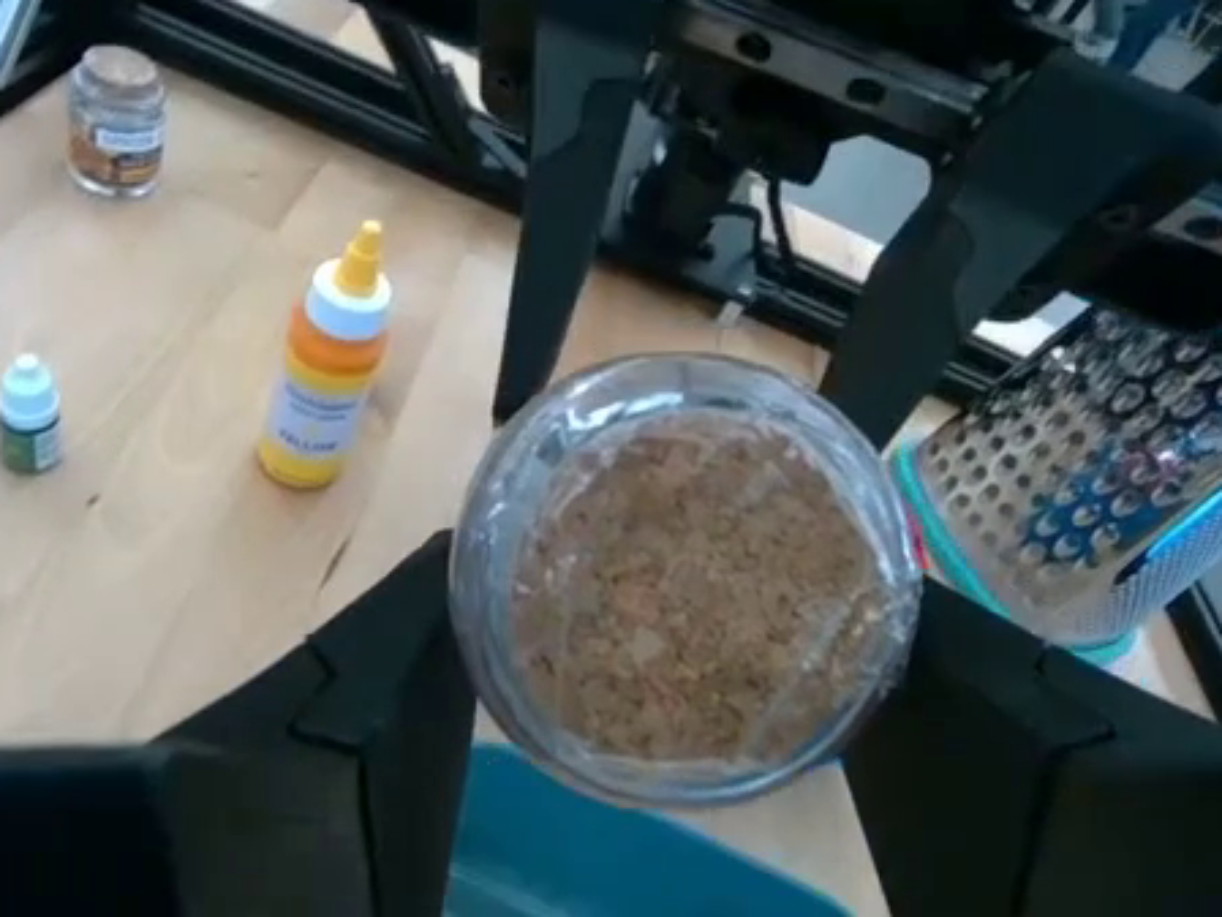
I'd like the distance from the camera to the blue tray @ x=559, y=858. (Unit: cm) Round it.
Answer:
About 27 cm
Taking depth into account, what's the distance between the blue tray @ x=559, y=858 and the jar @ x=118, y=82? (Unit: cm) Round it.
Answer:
About 37 cm
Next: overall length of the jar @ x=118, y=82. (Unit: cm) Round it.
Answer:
About 7 cm
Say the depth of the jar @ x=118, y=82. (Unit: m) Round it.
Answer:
About 0.39 m
